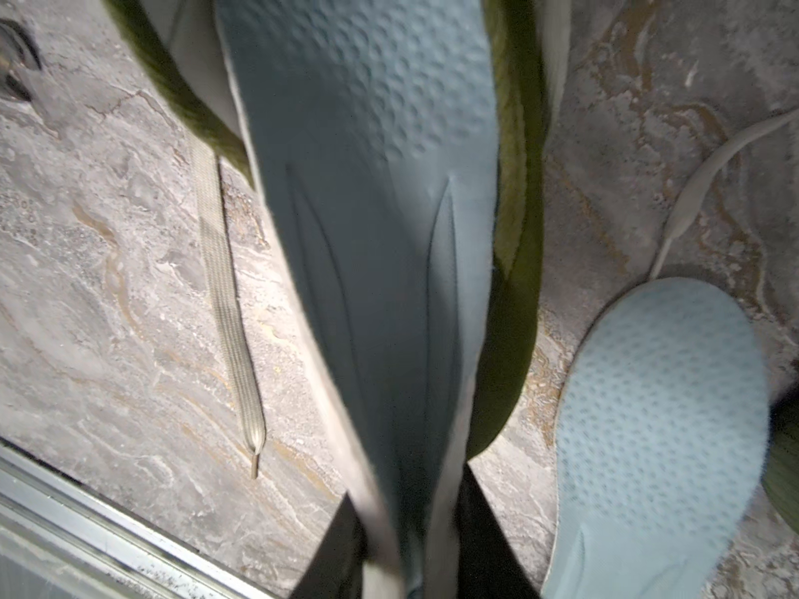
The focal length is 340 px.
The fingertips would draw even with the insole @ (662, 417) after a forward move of 4.9 centimeters.
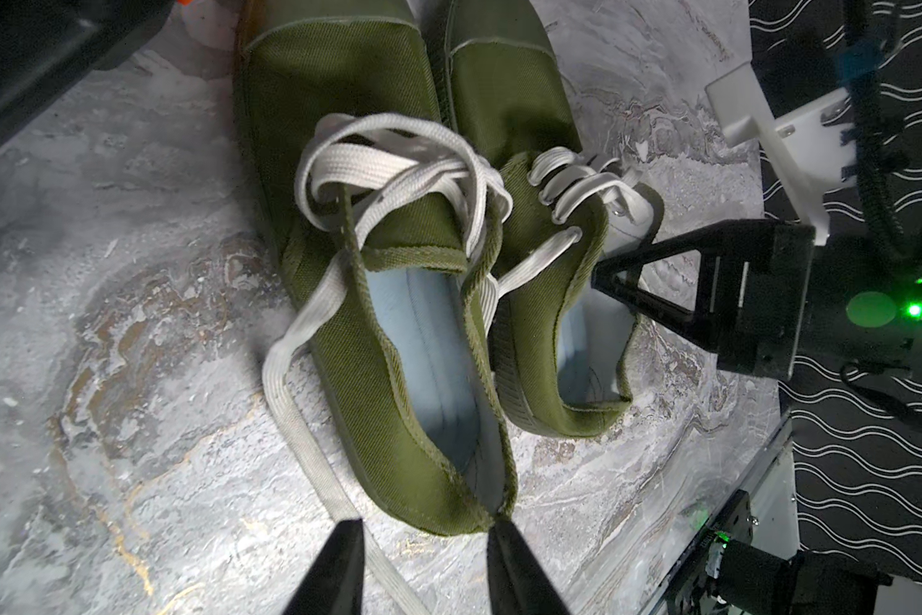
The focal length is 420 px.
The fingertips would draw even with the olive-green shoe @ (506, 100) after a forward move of 18.8 centimeters.
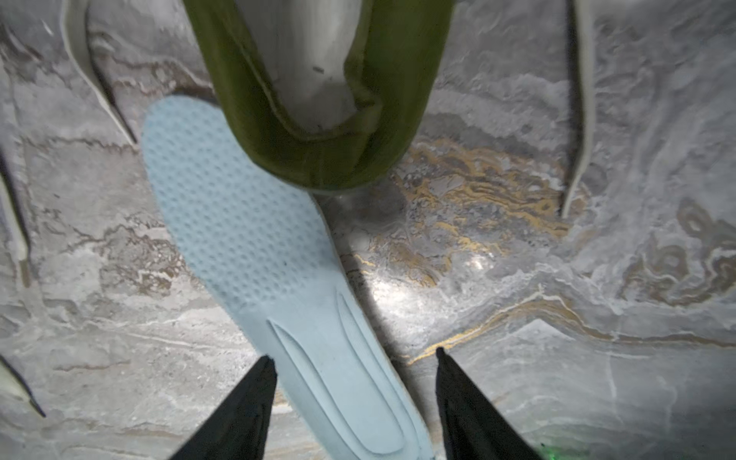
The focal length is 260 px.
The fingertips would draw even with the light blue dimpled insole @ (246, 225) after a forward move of 6.3 centimeters.
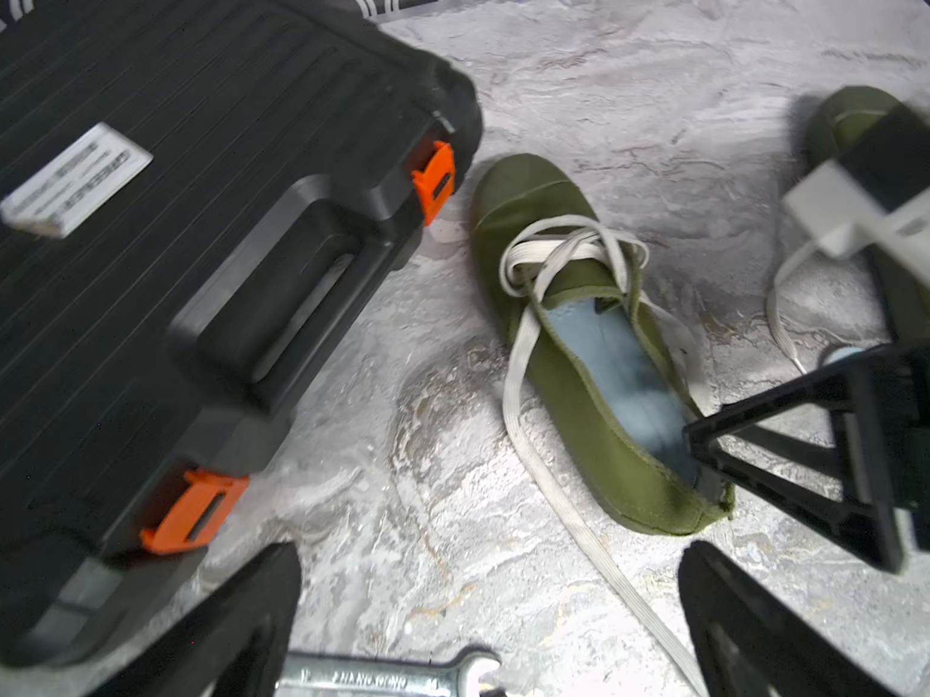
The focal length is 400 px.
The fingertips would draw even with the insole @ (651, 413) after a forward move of 13.5 centimeters.
